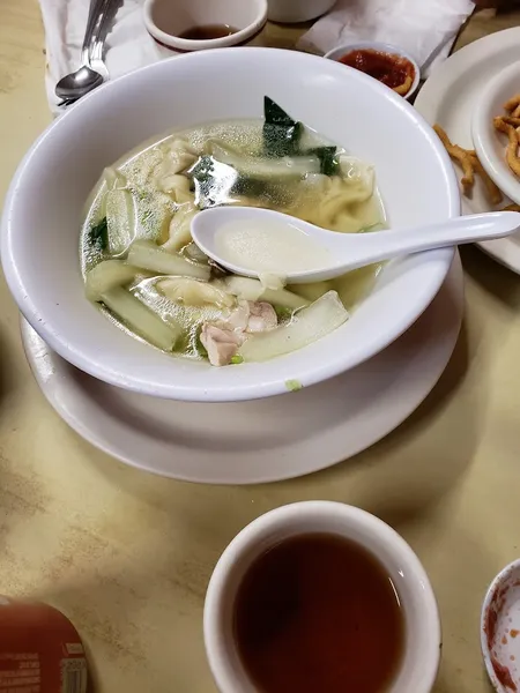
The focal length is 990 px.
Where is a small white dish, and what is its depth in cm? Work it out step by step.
Location: (247, 423)
Endpoints: (74, 430), (438, 378)
Apparent size = sqrt((438 - 74)^2 + (430 - 378)^2) = 368 px
Physical size ≈ 17.3 cm
Depth = focal length * physical size / apparent size = 990 * 17.3 / 368 = 46.5 cm
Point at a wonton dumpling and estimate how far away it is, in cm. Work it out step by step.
Location: (194, 292)
Endpoints: (157, 284), (235, 300)
Apparent size = sqrt((235 - 157)^2 + (300 - 284)^2) = 80 px
Physical size ≈ 4.0 cm
Depth = focal length * physical size / apparent size = 990 * 4.0 / 80 = 49.5 cm
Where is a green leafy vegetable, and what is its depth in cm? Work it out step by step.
Location: (280, 131)
Endpoints: (267, 96), (288, 155)
Apparent size = sqrt((288 - 267)^2 + (155 - 96)^2) = 63 px
Physical size ≈ 3.4 cm
Depth = focal length * physical size / apparent size = 990 * 3.4 / 63 = 53.4 cm
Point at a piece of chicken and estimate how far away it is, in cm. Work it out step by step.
Location: (236, 329)
Endpoints: (207, 351), (270, 305)
Apparent size = sqrt((270 - 207)^2 + (351 - 305)^2) = 78 px
Physical size ≈ 3.8 cm
Depth = focal length * physical size / apparent size = 990 * 3.8 / 78 = 48.2 cm
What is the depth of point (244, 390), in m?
0.416
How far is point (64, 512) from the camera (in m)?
0.469
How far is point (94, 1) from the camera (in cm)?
62.1
